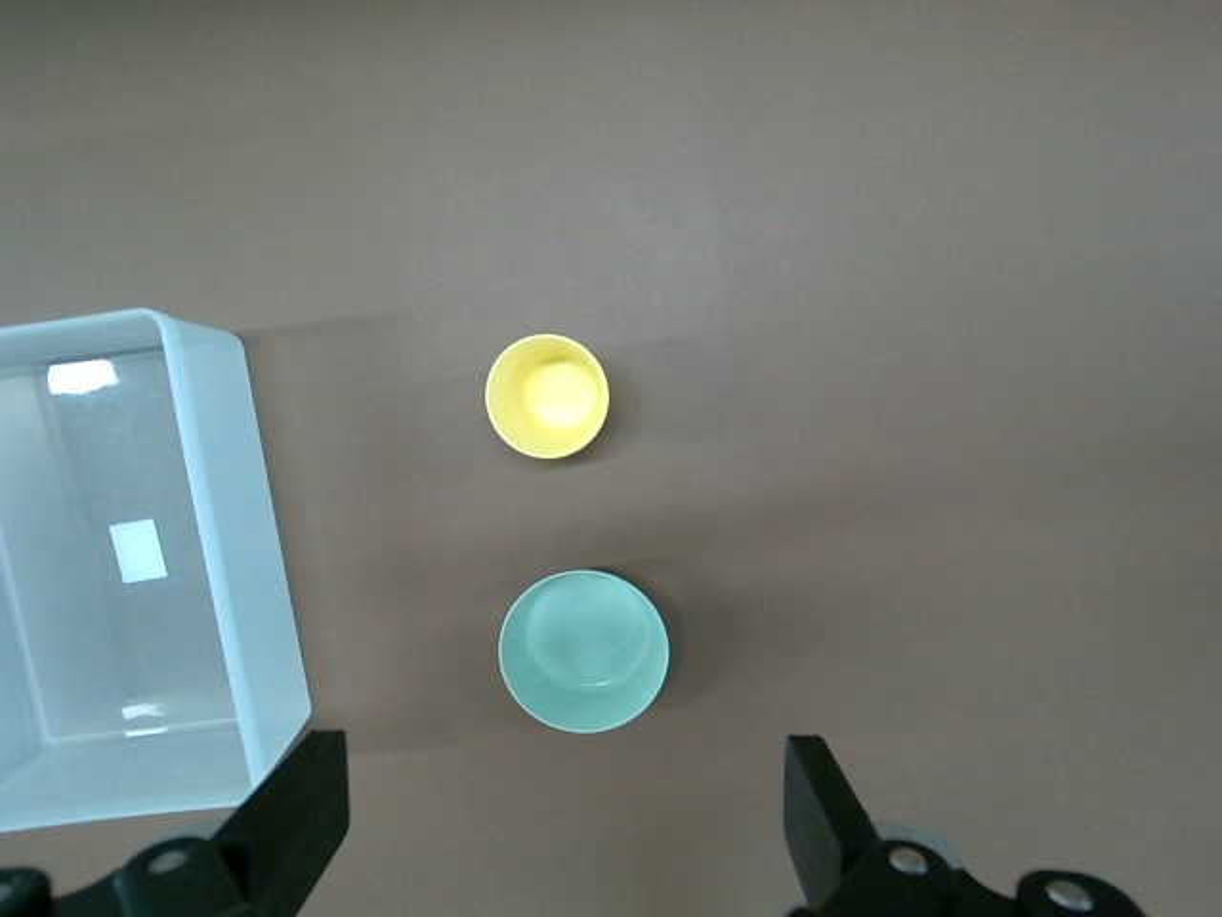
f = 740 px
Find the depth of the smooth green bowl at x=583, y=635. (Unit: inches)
The camera is 22.2 inches from the smooth green bowl at x=583, y=635.
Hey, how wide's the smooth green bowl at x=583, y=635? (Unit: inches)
It's about 4.9 inches across.
